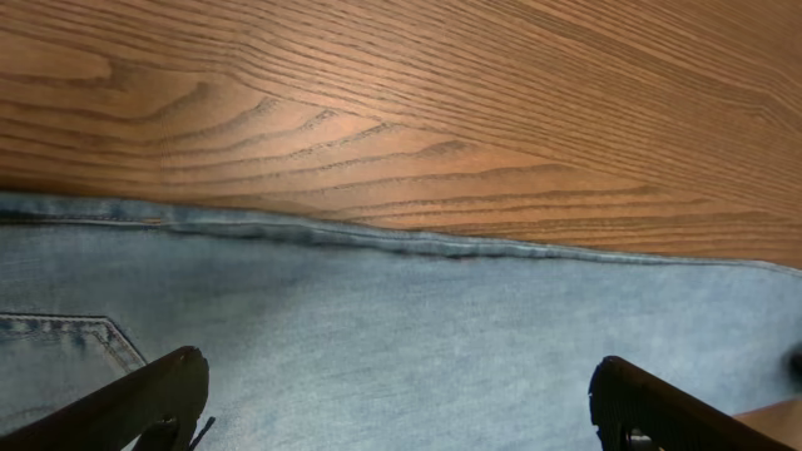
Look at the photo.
Input: To give the pocket near (65,352) more sideways clearance from the denim near (389,340), which way should the pocket near (65,352) be slid in the image, right or left? Answer in JSON.
Output: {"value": "left"}
Input: Nudging the pocket near (65,352) so it sits further from the image's vertical centre line means moving it which way, right or left? Answer in JSON.
Output: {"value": "left"}
